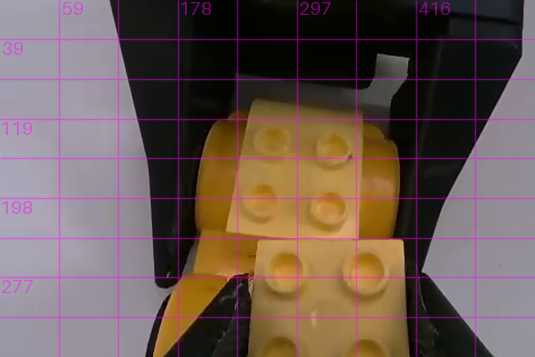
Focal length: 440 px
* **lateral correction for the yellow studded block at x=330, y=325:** right: 0.2 centimeters
